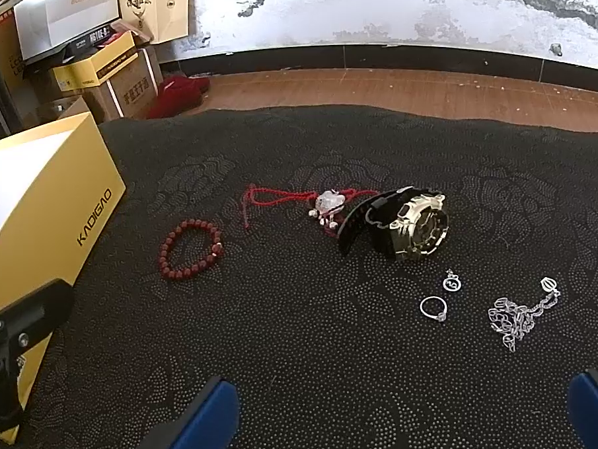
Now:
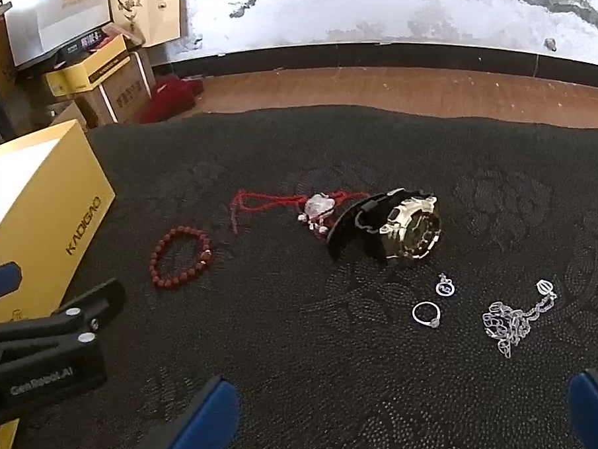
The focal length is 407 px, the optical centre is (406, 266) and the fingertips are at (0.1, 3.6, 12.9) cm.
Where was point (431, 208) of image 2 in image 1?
[439, 206]
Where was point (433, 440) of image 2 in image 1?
[438, 430]
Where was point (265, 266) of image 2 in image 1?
[275, 260]
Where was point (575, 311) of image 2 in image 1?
[578, 308]
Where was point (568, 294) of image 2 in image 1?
[571, 292]
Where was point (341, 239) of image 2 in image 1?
[351, 235]
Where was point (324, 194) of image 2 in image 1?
[334, 190]
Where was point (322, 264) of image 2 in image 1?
[331, 258]
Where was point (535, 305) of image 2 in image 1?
[539, 302]
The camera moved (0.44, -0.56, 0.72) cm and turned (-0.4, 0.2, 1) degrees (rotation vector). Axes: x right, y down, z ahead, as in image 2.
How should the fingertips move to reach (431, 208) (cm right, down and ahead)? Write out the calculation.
Match in image 1: (439, 206)
Lens distortion: small
With the camera's turn undone = (439, 206) rotated by (0.4, -0.2, -1) degrees = (437, 203)
Shift in x = 437 − 431 = 6 px, too small to triangulate
Depth ≈ 29.4 cm
Right of the camera = (x − centre x) × depth / focal length = (431 − 406) × 29.4 / 407 = 1.8 cm
Down from the camera = (y − centre y) × depth / focal length = (208 − 266) × 29.4 / 407 = -4.2 cm
Offset = (right, down, depth) − fingertips = (1.8, -4.2, 29.4) − (0.1, 3.6, 12.9) = (1.7, -7.8, 16.5) cm
Would the fingertips close on that exact spot? no
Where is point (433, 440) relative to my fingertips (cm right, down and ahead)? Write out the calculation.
Match in image 1: (438, 430)
Lens distortion: too large to triangulate
Depth ≈ 22.9 cm
Right of the camera ≈ 1.6 cm
Down from the camera ≈ 10.5 cm
Offset = (right, down, depth) − fingertips = (1.6, 10.5, 22.9) − (0.1, 3.6, 12.9) = (1.5, 6.9, 10.0) cm
Would the fingertips close on that exact spot? no
